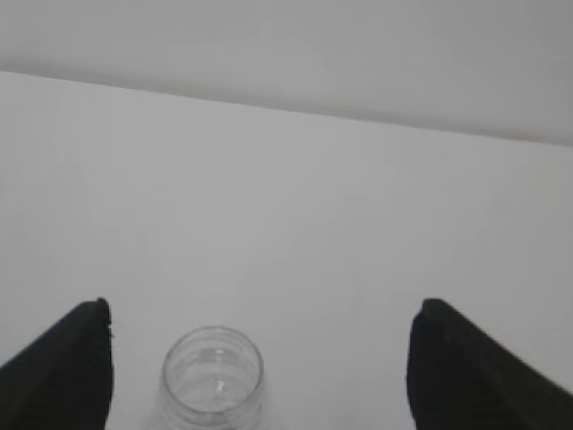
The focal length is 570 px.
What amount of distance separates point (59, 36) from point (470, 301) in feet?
1.48

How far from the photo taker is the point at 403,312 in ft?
1.30

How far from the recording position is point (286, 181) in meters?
0.49

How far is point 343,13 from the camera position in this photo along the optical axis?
51.0cm

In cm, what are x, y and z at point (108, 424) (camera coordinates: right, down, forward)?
(-9.9, 11.6, 32.0)

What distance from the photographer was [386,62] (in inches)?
21.22

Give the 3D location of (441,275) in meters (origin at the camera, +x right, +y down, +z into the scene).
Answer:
(0.112, 0.044, 0.425)

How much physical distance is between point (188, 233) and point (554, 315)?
26.5cm

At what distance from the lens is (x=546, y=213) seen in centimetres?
48.7

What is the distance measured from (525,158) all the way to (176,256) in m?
0.34

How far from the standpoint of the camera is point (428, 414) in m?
0.11

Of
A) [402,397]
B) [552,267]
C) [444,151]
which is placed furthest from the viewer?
[444,151]

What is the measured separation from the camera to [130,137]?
1.701 ft

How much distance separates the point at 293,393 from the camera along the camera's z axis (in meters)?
0.34

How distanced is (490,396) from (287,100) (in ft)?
1.68

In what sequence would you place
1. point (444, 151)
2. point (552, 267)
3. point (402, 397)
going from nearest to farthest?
point (402, 397)
point (552, 267)
point (444, 151)

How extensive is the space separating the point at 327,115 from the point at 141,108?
18.7 centimetres

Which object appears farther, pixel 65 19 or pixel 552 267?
pixel 65 19

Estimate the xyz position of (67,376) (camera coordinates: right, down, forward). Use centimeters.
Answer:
(-3.6, 2.7, 9.5)

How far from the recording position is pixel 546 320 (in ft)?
1.32

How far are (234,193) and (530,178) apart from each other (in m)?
0.26

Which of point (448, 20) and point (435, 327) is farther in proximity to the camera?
point (448, 20)

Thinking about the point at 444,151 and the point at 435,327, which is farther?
the point at 444,151
